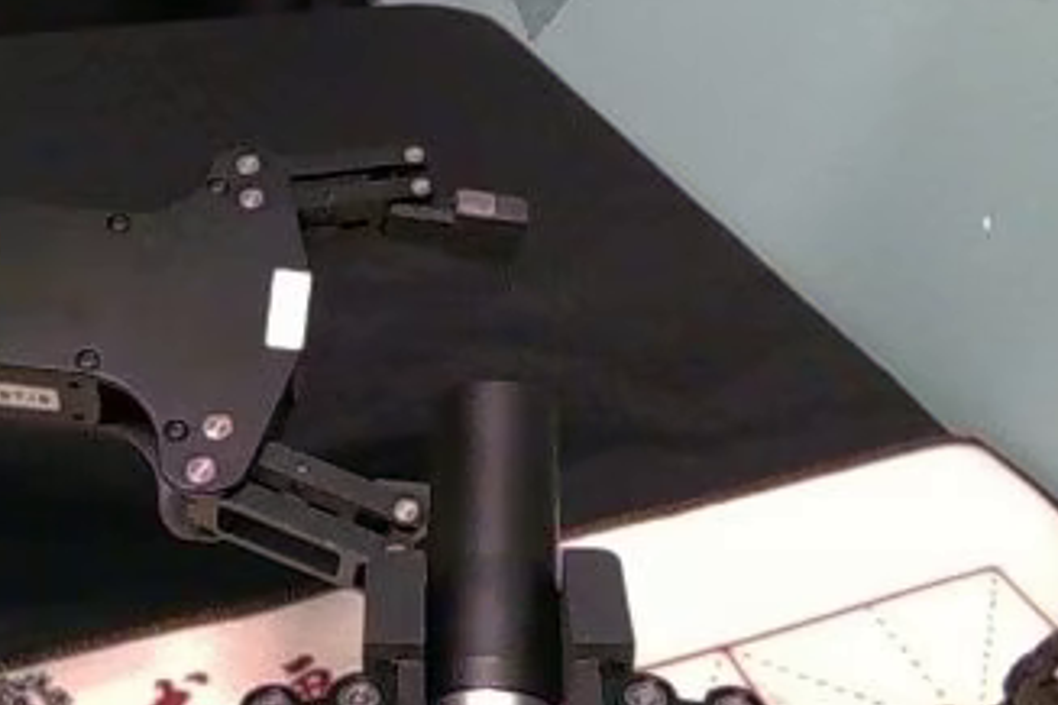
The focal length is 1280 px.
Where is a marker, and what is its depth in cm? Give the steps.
Position in the image: (496, 541)
Opposite edges: (428, 616), (561, 616)
Apparent span = 561 - 428 = 133 px
Physical span: about 1.7 cm
Depth = focal length * physical span / apparent span = 1280 * 1.7 / 133 = 16.4 cm
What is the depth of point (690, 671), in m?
0.355
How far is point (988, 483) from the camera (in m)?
0.424
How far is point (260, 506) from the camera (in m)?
0.259
